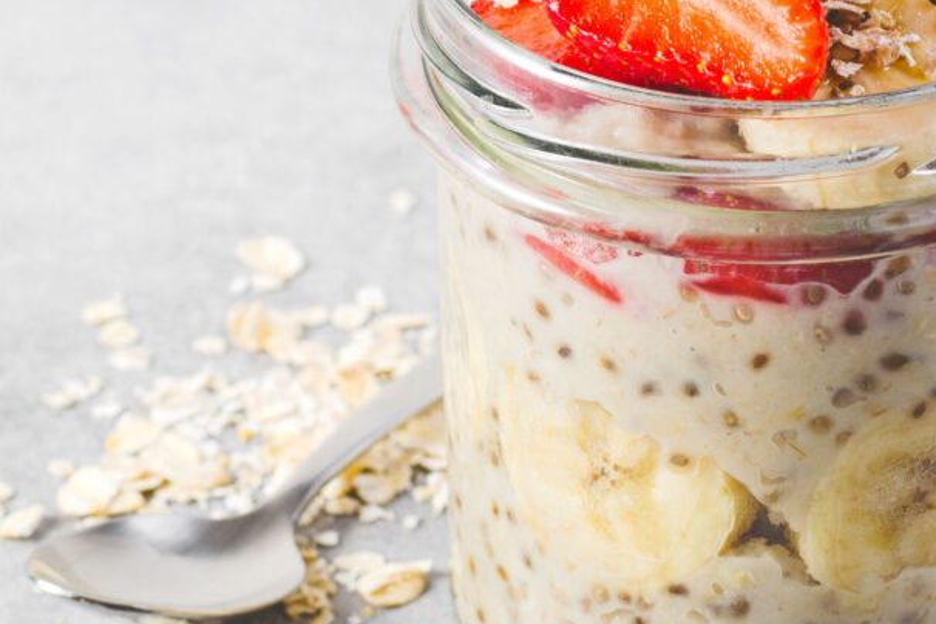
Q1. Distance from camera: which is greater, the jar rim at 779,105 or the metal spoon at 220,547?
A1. metal spoon

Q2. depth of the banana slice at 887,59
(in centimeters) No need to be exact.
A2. 41

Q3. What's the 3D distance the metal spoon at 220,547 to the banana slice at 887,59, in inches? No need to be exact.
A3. 5

